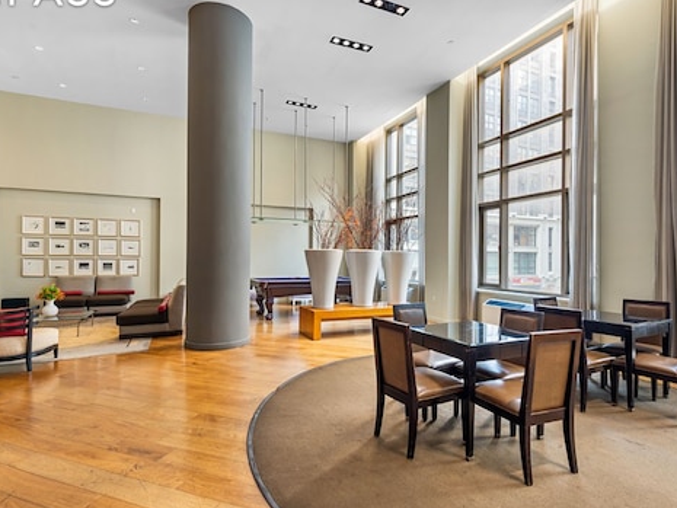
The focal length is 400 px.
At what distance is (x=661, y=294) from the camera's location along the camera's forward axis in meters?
4.44

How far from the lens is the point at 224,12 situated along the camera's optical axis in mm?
5314

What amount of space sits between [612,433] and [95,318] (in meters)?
8.34

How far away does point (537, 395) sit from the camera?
92.0 inches

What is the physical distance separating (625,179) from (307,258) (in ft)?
14.4

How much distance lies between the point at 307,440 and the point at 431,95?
725cm

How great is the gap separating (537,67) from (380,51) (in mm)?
2515

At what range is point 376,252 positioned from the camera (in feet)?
21.5

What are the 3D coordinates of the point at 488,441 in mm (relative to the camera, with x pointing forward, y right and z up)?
(2822, 1030, -1289)

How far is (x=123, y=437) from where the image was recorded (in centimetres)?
283

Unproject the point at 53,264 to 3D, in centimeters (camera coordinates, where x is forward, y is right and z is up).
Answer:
(868, -617, -21)

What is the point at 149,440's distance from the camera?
2790 mm

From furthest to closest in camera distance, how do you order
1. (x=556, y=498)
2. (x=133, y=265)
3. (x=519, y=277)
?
(x=133, y=265) → (x=519, y=277) → (x=556, y=498)

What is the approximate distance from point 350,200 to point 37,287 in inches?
304

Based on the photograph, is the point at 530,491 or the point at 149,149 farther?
the point at 149,149

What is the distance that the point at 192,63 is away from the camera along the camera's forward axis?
17.6 feet

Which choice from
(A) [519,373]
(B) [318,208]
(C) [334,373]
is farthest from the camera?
(B) [318,208]

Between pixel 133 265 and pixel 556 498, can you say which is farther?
pixel 133 265

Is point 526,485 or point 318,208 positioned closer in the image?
point 526,485

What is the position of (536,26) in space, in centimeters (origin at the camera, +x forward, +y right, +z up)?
(598, 296, 340)

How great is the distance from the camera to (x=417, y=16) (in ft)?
18.1

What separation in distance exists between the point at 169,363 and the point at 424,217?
5847mm

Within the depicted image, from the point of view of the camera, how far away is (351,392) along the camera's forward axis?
3833 millimetres
